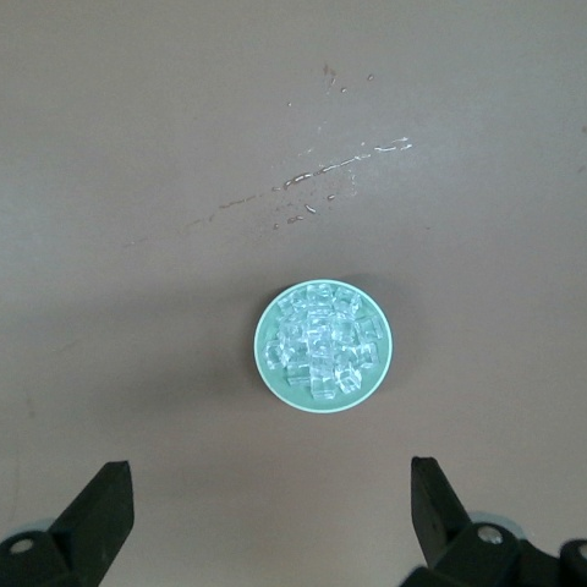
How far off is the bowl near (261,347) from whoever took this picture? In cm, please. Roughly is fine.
About 47 centimetres.

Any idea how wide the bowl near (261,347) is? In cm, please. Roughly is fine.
About 13 centimetres.

